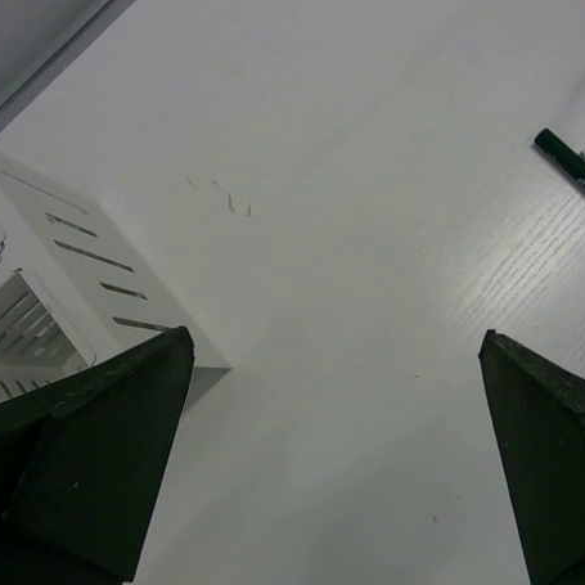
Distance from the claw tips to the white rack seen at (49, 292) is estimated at 8in.
